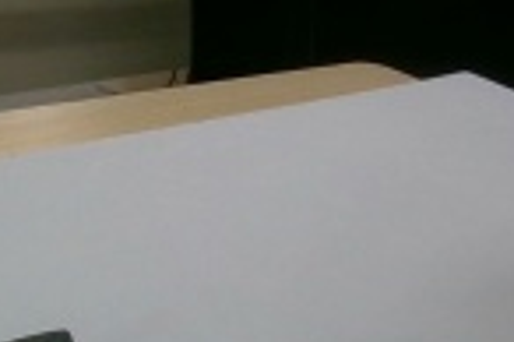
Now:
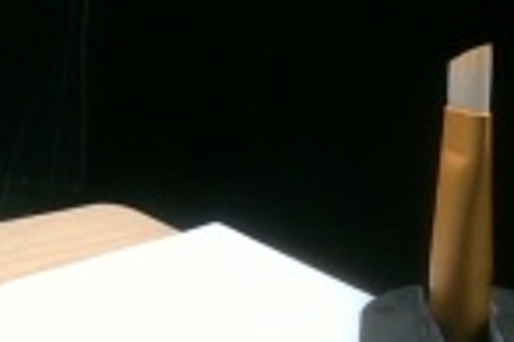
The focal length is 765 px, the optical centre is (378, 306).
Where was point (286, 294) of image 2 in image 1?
out of view
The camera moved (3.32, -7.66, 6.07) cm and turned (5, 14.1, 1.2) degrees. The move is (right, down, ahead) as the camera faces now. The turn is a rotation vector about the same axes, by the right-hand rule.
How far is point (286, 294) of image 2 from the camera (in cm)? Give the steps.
Match in image 1: out of view, so can't triangulate
Depth by eye ~ 53.1 cm
